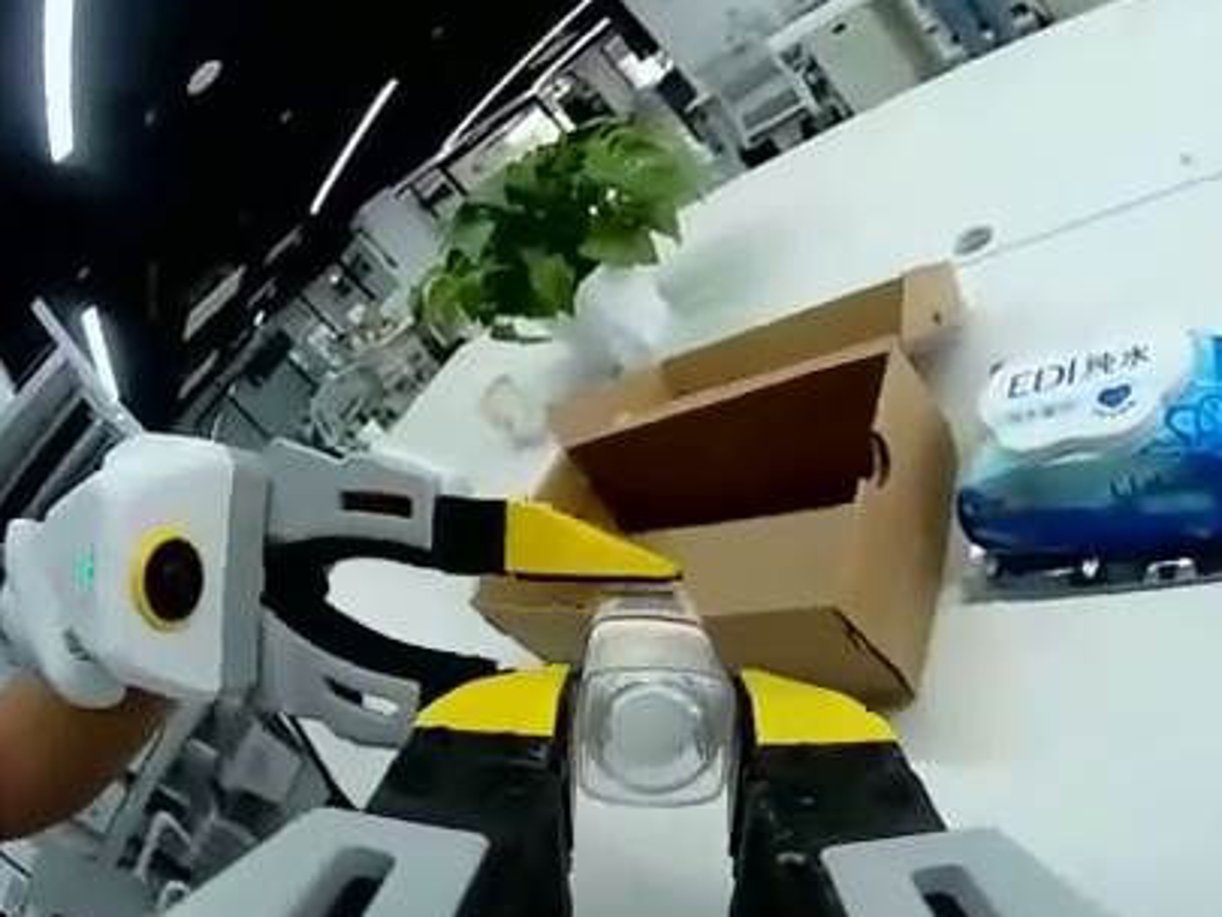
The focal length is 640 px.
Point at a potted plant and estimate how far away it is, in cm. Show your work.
Location: (553, 242)
Edge pixels: (460, 205), (653, 263)
Size in the image = sqrt((653 - 460)^2 + (263 - 205)^2) = 202 px
Real size ≈ 23.7 cm
Depth = focal length * real size / size in the image = 640 * 23.7 / 202 = 75.1 cm
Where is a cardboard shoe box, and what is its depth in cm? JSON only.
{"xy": [782, 460], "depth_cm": 40.1}
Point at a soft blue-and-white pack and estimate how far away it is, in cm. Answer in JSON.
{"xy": [1123, 444], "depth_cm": 20.2}
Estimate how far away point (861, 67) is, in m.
2.807
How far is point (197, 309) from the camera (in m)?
4.834
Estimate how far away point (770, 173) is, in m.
1.100
